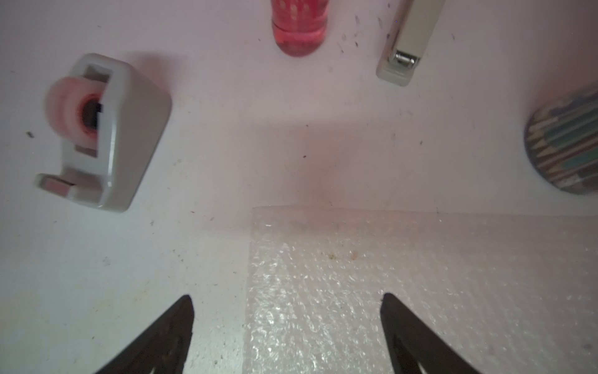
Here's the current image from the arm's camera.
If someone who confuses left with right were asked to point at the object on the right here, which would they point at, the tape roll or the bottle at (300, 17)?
the tape roll

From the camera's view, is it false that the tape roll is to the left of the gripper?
no

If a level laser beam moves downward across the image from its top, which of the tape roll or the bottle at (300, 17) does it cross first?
the bottle

